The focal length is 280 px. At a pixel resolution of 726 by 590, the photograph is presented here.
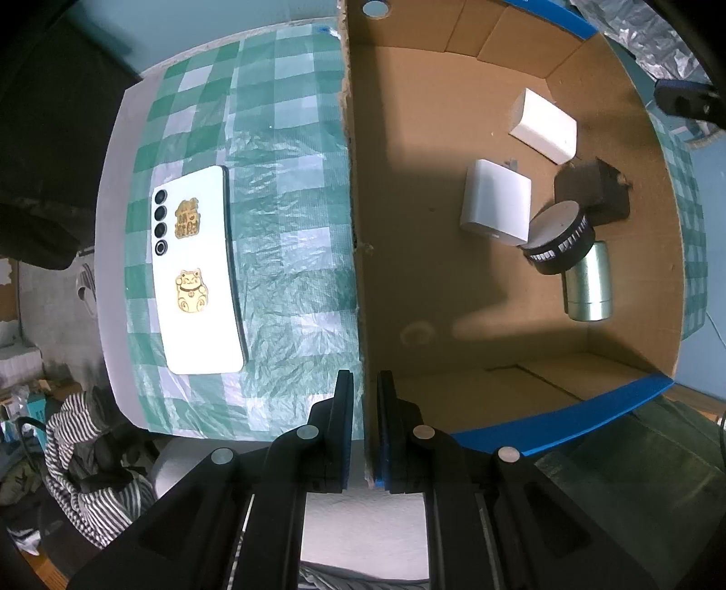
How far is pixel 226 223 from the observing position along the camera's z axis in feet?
0.601

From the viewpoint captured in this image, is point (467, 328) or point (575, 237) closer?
point (575, 237)

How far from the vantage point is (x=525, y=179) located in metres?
0.161

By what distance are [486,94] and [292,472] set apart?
0.293 meters

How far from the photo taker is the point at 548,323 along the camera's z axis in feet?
0.649

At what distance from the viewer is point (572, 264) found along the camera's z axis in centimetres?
14.5

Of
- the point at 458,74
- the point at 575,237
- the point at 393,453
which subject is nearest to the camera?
the point at 393,453

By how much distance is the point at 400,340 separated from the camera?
19.3 centimetres

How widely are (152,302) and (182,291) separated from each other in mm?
40

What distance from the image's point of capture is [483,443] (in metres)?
0.102

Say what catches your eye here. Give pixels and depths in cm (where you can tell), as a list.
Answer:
- silver cylinder [588,284]: 16.5 cm
- open cardboard box [409,218]: 18.7 cm
- black charger [595,189]
- white phone [195,270]: 18.1 cm

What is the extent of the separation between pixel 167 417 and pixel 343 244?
0.219 metres

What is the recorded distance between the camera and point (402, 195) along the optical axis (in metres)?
0.185

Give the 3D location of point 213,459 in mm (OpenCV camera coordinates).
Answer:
(-42, 44, 63)

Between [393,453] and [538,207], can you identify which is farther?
[538,207]

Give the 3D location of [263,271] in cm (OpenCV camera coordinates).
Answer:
(-6.9, -2.4, 18.8)

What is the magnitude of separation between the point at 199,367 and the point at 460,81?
33.0 centimetres

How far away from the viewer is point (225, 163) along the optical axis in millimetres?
180
